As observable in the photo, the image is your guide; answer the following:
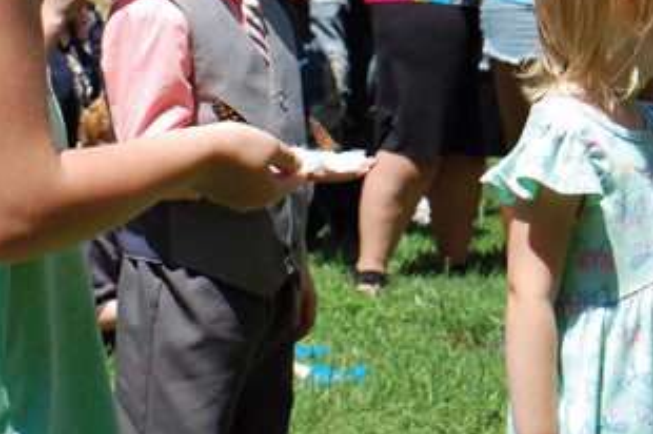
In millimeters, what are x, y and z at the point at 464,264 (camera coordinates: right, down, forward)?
(524, 180, 7390)

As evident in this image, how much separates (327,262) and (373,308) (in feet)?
3.17

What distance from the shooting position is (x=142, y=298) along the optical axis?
3713 millimetres

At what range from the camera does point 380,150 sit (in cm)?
713

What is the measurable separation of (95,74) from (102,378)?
4.39 metres

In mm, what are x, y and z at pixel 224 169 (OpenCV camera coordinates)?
(-107, -50, 2046)

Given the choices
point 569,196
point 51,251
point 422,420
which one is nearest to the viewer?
point 51,251

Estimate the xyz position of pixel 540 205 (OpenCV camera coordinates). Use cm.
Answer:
(34, -2, 312)

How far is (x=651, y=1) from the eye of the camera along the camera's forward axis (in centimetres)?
320

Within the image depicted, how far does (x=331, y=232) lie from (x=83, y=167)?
6082mm

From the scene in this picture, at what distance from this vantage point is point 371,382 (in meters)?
5.57

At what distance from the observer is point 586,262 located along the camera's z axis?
10.5 ft

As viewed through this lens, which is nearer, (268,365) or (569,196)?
(569,196)

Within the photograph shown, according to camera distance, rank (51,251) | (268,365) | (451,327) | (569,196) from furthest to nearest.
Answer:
(451,327)
(268,365)
(569,196)
(51,251)

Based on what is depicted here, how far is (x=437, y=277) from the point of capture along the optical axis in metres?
7.13

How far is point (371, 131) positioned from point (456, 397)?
2.78 meters

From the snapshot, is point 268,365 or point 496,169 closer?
point 496,169

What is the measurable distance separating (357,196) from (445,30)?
1.20 metres

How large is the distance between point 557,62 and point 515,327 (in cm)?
48

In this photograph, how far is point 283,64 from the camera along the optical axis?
382 centimetres

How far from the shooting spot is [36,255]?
1909 millimetres

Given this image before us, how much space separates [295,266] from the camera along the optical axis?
378cm

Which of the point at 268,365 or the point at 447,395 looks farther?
the point at 447,395
